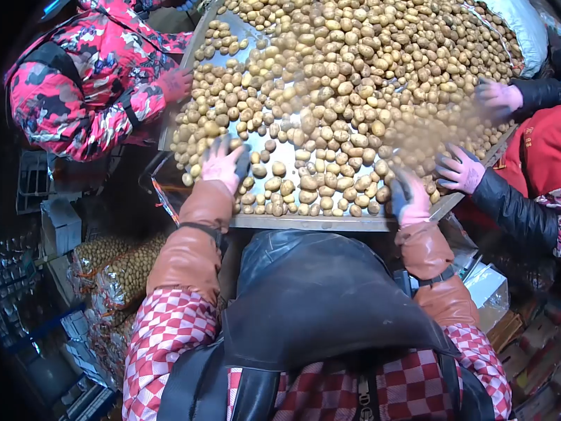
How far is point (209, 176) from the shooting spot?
0.498 meters

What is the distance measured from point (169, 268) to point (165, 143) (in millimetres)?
428

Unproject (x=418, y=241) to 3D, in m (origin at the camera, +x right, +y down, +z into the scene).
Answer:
(0.259, 0.059, 0.343)

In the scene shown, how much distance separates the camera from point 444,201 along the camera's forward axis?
0.439 meters

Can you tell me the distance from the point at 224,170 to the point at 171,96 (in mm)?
275

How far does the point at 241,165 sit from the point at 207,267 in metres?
0.264

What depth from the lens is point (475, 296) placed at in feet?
1.650

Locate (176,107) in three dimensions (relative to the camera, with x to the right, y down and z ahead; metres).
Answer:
(-0.318, -0.300, 0.533)

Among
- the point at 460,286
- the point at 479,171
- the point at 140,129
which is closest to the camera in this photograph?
the point at 460,286

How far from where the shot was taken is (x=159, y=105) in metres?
0.441

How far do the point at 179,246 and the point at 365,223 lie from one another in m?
0.405

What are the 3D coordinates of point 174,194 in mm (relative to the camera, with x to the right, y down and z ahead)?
(-409, -59, 752)

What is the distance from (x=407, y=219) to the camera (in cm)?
36.6

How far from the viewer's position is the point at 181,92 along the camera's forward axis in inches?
19.13

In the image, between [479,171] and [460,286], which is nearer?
[460,286]

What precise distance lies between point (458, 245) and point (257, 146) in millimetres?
888

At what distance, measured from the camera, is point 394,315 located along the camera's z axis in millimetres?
166

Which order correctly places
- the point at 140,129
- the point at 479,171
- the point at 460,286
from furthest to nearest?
the point at 140,129
the point at 479,171
the point at 460,286

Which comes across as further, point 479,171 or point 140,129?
point 140,129

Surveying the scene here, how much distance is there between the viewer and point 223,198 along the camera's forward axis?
0.439 metres

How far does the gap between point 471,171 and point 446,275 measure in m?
0.281

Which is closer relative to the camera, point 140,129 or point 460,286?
point 460,286

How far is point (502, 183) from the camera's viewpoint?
1.018 feet
